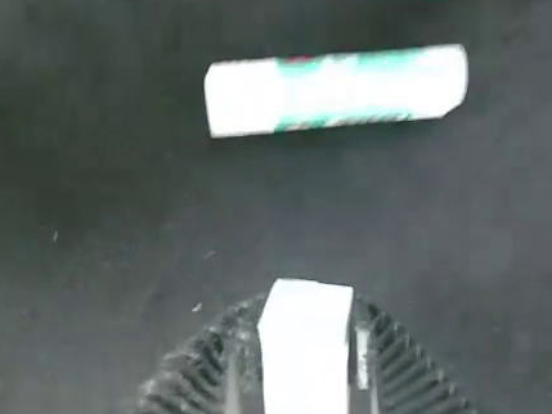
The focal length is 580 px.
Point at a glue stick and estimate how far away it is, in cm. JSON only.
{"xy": [336, 91], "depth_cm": 20.1}
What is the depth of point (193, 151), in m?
0.214
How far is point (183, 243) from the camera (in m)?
0.219
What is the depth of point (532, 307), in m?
0.253
